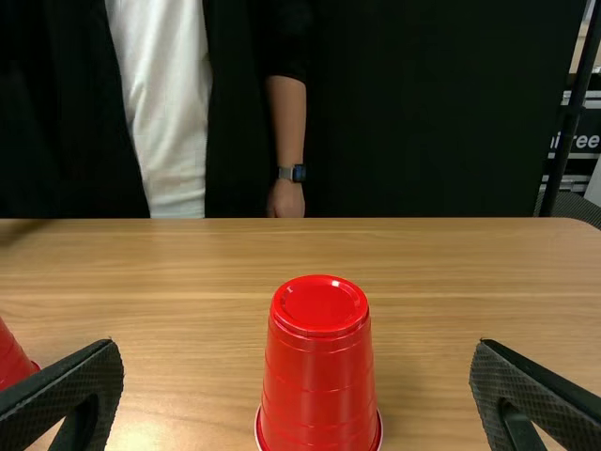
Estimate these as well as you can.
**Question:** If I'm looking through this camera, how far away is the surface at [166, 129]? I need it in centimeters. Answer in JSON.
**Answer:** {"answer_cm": 62.0}

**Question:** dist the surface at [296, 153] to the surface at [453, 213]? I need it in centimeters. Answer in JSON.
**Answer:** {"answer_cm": 47.0}

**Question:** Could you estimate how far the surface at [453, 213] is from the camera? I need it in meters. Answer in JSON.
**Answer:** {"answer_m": 0.909}

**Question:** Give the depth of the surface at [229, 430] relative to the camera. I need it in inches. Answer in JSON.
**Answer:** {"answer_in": 10.8}

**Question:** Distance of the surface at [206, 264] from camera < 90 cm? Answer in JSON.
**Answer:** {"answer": true}

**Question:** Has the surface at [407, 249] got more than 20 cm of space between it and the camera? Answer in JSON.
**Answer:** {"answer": true}

